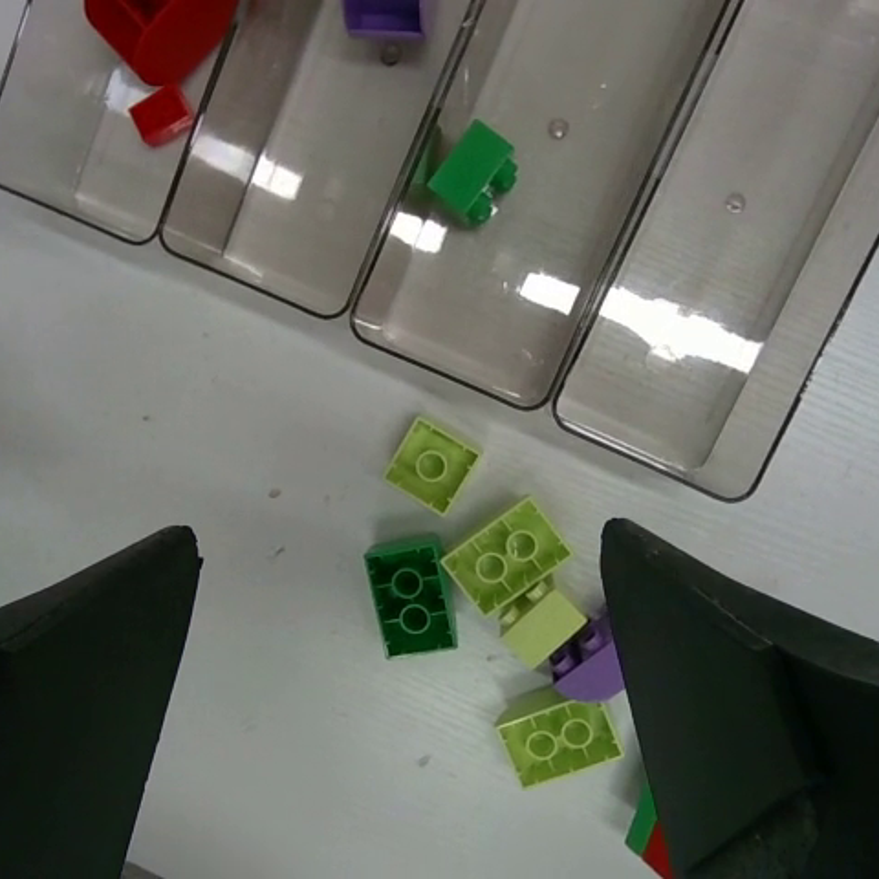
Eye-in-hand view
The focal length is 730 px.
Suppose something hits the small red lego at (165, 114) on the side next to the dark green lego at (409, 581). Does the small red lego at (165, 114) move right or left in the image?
Left.
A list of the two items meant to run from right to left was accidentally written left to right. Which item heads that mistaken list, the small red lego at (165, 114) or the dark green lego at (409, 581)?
The small red lego.
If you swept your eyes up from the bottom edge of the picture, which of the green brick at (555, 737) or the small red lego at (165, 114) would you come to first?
The green brick.
